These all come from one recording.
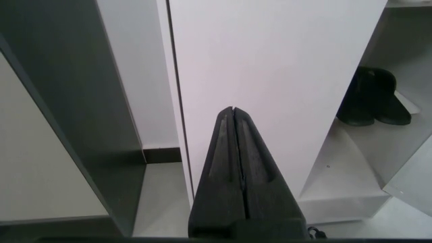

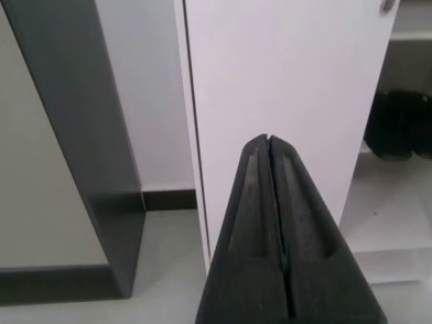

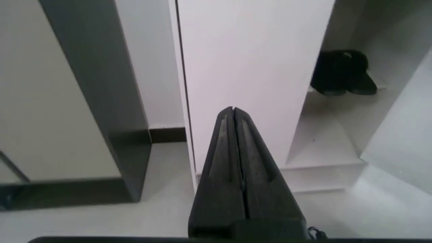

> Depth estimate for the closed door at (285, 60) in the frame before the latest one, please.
Around 493 mm
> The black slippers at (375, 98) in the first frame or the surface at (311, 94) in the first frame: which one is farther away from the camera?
The black slippers at (375, 98) in the first frame
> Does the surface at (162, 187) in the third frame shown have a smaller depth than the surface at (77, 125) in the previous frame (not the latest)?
No
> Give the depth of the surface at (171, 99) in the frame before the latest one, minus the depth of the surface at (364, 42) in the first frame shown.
554 mm
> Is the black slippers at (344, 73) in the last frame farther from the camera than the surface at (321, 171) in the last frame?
No
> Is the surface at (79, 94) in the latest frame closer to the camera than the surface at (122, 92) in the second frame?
Yes
